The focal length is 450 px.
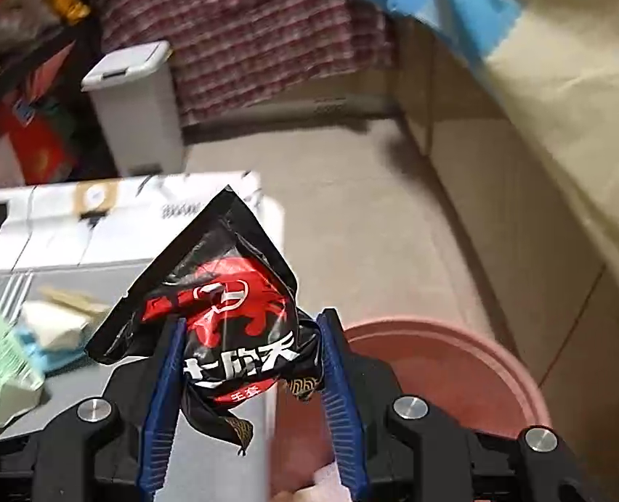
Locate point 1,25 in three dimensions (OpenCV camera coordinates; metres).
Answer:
(-0.647, -0.480, 0.695)

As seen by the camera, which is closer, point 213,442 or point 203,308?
point 203,308

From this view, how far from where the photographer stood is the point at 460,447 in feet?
0.23

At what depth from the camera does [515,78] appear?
0.37m

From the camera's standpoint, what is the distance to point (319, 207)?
1025mm

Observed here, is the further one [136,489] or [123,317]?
[123,317]

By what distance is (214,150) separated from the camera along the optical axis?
125.9 cm

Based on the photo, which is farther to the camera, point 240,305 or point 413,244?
point 413,244

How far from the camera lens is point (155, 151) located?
43.03 inches

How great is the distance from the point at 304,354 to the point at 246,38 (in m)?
1.16

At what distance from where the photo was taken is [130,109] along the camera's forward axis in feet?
3.24

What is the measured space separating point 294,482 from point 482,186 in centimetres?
51.2

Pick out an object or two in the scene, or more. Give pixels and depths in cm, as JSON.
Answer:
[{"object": "cloth-covered counter", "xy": [614, 70], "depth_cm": 25.2}, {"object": "pink bin", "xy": [490, 382], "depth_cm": 38.7}]

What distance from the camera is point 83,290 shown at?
419 mm

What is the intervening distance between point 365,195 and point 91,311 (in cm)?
80.1

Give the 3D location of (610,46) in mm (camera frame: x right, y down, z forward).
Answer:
(231, -143, 251)

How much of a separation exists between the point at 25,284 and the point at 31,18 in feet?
2.72

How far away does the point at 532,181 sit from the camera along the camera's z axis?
0.50 meters
